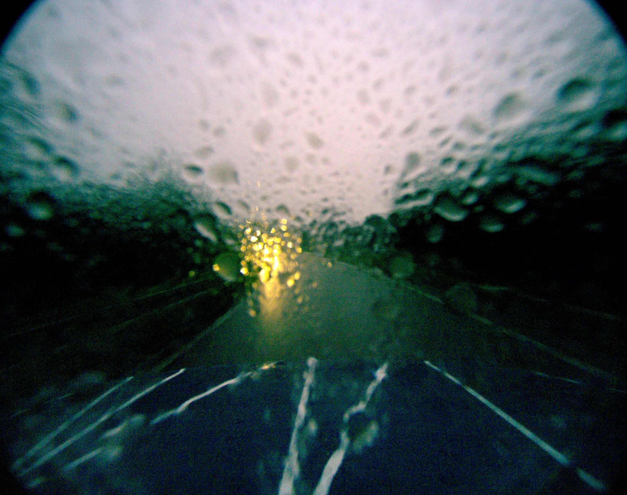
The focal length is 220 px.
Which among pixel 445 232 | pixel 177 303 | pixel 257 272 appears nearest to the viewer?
pixel 177 303

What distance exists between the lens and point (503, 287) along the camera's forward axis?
945 centimetres

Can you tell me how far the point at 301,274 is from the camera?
1276 cm

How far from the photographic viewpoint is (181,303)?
4990mm

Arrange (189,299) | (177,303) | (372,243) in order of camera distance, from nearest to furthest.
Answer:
(177,303), (189,299), (372,243)

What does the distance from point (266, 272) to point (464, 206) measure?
14.5 meters

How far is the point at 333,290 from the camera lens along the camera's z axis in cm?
903

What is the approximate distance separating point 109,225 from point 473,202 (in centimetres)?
2334

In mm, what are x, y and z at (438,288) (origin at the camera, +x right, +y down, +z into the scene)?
(4864, 1521, 8626)

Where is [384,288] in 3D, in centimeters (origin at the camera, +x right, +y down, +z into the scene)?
(281, 156, 883)

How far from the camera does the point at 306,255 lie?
3199 centimetres

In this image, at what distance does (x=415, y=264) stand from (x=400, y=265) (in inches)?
62.0

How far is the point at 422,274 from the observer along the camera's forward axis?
15.0 meters

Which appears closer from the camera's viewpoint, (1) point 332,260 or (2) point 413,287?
(2) point 413,287

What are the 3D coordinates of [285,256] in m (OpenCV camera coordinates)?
(-4.34, 1.02, 32.39)

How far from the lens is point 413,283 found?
9.68 meters

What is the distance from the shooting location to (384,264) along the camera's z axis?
21.2 meters

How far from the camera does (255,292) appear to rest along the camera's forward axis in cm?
848

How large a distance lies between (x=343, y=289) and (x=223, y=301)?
15.1ft

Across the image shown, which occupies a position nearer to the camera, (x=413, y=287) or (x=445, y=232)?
(x=413, y=287)

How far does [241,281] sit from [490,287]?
11.3 metres

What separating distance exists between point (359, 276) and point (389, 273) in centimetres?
193

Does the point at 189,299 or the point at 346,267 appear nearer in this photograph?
the point at 189,299
